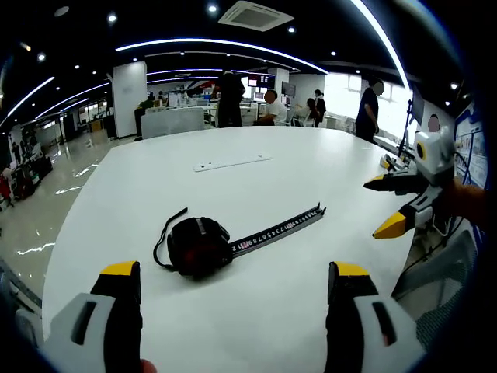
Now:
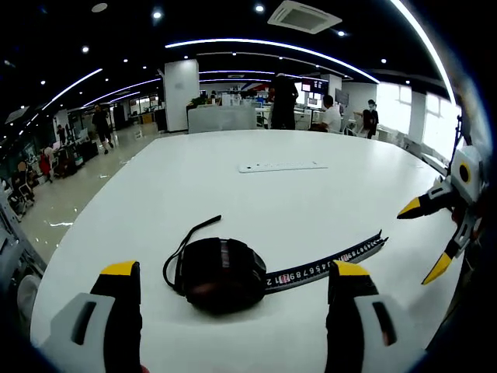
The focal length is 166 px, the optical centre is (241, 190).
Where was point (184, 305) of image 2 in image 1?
[175, 280]
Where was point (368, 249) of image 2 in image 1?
[309, 218]
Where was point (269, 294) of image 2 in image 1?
[236, 258]
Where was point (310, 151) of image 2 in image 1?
[255, 145]
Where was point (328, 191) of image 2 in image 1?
[272, 178]
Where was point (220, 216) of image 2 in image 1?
[186, 208]
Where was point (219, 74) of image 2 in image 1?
[166, 74]
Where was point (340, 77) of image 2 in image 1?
[288, 70]
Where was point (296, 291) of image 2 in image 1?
[255, 253]
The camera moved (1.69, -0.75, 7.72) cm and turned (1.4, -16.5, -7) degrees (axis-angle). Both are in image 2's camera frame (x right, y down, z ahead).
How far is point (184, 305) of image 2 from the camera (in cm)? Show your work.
Match in image 1: (175, 280)
Lens distortion: too large to triangulate
Depth by eye ≈ 15.7 cm
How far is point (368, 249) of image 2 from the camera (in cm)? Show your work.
Match in image 1: (309, 218)
Lens distortion: too large to triangulate
Depth by eye ≈ 20.7 cm
